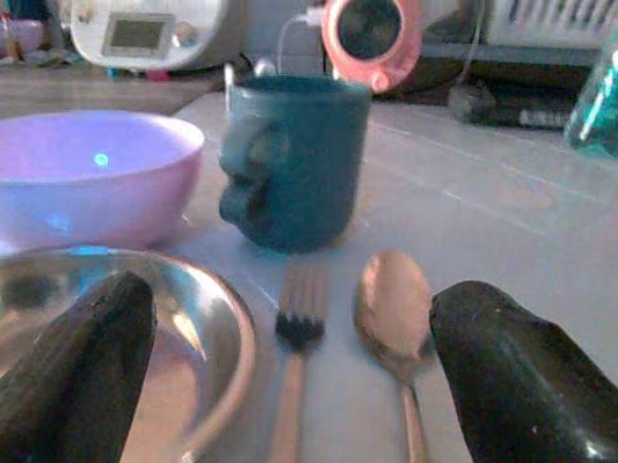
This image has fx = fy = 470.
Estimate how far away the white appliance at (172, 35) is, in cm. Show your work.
Real size ≈ 29.5 cm
Opposite edges: (72, 35), (244, 35)
Size in the image = 244 − 72 = 172 px
Distance = focal length × real size / size in the image = 470 × 29.5 / 172 = 80.6 cm
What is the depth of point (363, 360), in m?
0.197
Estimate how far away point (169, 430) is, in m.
0.160
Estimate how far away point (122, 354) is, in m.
0.082
